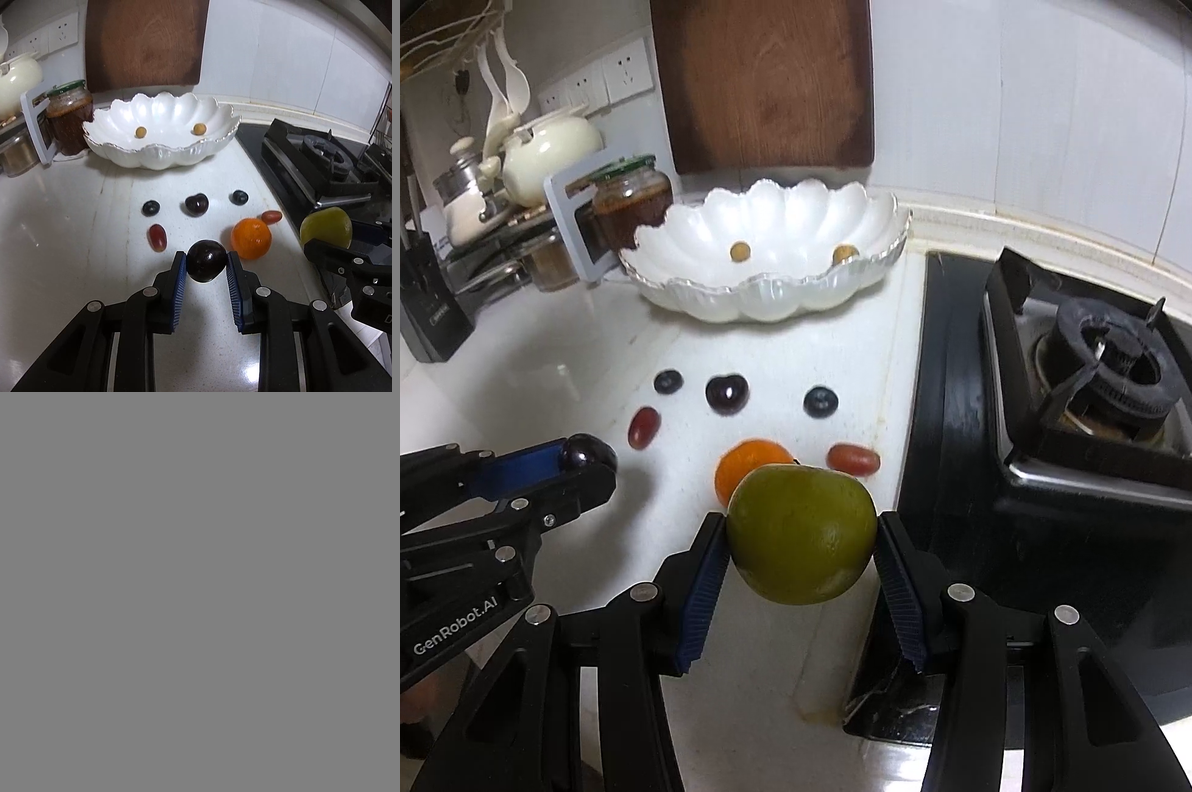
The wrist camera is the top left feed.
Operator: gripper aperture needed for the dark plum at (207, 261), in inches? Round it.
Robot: 1 in.
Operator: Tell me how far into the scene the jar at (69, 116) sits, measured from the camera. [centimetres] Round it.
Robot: 24 cm.
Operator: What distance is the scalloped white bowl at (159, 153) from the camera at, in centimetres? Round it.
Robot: 22 cm.
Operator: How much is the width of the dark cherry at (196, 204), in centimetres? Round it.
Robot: 3 cm.
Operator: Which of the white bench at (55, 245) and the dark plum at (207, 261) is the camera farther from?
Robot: The white bench.
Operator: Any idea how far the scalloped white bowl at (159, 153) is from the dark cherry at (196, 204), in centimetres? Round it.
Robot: 8 cm.
